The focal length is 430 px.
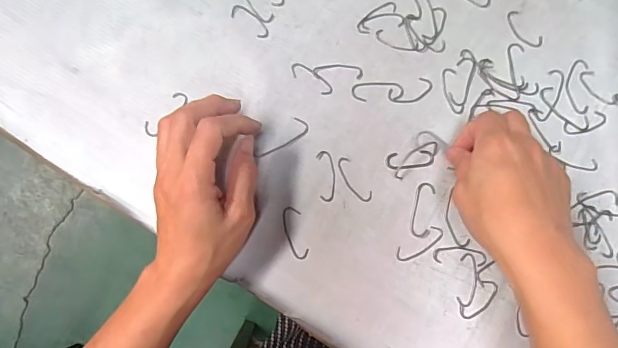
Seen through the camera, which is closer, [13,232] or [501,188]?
[501,188]

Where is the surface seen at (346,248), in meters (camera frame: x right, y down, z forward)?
(0.029, 0.057, 0.330)

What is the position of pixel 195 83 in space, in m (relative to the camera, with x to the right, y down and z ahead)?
(-0.093, -0.075, 0.352)

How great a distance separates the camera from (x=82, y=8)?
366 millimetres

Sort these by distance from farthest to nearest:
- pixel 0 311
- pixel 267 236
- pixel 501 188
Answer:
pixel 0 311 → pixel 267 236 → pixel 501 188

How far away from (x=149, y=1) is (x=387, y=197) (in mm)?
259

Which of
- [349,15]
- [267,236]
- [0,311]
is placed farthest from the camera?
[0,311]

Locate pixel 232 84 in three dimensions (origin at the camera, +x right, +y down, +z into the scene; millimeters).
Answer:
(-64, -74, 352)

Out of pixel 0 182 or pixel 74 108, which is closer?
pixel 74 108

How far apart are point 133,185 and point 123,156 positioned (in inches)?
0.98

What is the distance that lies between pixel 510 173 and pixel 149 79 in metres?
0.279

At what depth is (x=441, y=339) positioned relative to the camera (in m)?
0.316

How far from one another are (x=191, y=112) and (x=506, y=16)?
0.928 feet

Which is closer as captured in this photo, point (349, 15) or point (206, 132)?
point (206, 132)

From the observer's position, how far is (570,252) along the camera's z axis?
0.784ft

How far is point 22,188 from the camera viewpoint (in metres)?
1.141

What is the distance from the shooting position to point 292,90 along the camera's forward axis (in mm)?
352

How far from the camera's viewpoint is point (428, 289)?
0.325 metres

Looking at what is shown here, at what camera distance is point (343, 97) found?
0.353 meters

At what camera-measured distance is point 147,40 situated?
354mm

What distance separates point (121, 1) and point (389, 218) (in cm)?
28.9

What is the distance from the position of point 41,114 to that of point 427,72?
0.316 metres

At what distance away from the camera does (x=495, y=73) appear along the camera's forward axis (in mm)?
363
